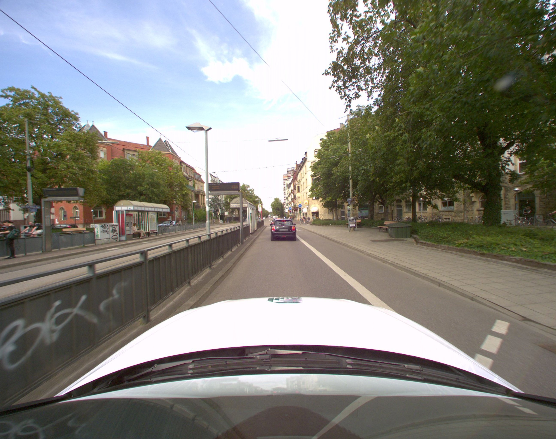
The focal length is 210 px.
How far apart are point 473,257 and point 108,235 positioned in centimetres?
1908

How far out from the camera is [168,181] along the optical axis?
1577 inches

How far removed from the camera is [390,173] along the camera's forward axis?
11.3 metres

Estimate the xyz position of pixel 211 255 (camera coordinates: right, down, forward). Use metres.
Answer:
(-1.94, 1.00, 5.70)

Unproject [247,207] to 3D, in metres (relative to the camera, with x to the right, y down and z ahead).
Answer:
(-2.76, -0.83, 16.66)

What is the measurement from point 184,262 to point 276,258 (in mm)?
4096

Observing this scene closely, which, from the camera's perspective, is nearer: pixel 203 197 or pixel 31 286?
pixel 31 286

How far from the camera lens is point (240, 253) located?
8.10 m

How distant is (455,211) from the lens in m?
29.6

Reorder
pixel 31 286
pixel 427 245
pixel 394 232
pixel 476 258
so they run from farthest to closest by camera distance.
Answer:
1. pixel 394 232
2. pixel 427 245
3. pixel 476 258
4. pixel 31 286

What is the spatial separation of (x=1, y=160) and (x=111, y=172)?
34.9ft

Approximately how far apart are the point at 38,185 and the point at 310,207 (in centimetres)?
4214

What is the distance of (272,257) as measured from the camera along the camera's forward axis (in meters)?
8.03

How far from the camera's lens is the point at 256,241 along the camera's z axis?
13.0 meters

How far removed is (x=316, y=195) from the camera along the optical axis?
98.4 feet

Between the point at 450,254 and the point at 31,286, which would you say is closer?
the point at 31,286

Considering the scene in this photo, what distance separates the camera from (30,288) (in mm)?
4956

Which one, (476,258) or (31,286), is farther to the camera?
(476,258)

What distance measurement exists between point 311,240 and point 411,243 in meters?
6.00

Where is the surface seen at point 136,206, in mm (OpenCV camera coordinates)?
(-10699, -883, 15331)

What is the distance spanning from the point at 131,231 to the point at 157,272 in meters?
16.3

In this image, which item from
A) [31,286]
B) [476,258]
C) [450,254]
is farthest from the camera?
[450,254]

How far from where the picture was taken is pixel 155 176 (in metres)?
30.5
